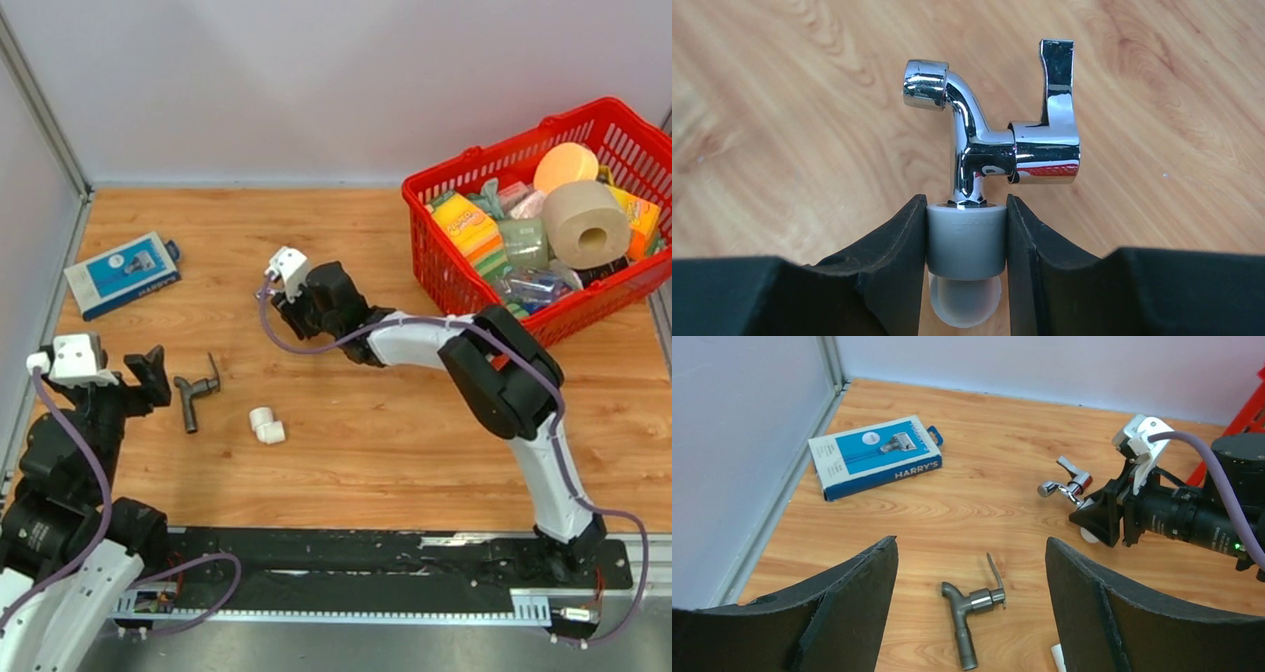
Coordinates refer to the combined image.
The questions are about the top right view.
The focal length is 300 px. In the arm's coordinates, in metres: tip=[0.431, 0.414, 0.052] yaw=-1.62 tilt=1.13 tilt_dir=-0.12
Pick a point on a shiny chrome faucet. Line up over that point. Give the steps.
Shiny chrome faucet: pixel (980, 140)
Going straight down, the gripper lands at: (953, 202)
Gap right in the image: about 0.008 m
Gap up in the image: about 0.022 m
Image right, in the arm's axes = (cos(yaw), sin(yaw)) = (cos(-1.62), sin(-1.62)) = (-0.049, -0.999)
Image up, in the arm's axes = (-sin(yaw), cos(yaw)) = (0.999, -0.049)
Move = gap right * image right + gap up * image up = 0.008 * (-0.049, -0.999) + 0.022 * (0.999, -0.049) = (0.022, -0.009) m
New position = tip + move = (0.431, 0.414) + (0.022, -0.009) = (0.453, 0.405) m
Distance to move = sqrt(0.022^2 + (-0.009)^2) = 0.024 m
Already lined up (within 0.02 m)? 0.024 >= 0.02, so no
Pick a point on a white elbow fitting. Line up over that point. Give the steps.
White elbow fitting: pixel (966, 241)
Going straight down, the gripper lands at: (953, 202)
Gap right in the image: about 0.002 m
Gap up in the image: about -0.019 m
Image right, in the arm's axes = (cos(yaw), sin(yaw)) = (cos(-1.62), sin(-1.62)) = (-0.049, -0.999)
Image up, in the arm's axes = (-sin(yaw), cos(yaw)) = (0.999, -0.049)
Move = gap right * image right + gap up * image up = 0.002 * (-0.049, -0.999) + (-0.019) * (0.999, -0.049) = (-0.019, -0.001) m
New position = tip + move = (0.431, 0.414) + (-0.019, -0.001) = (0.412, 0.413) m
Distance to move = sqrt((-0.019)^2 + (-0.001)^2) = 0.019 m
Already lined up (within 0.02 m)? 0.019 < 0.02, so yes
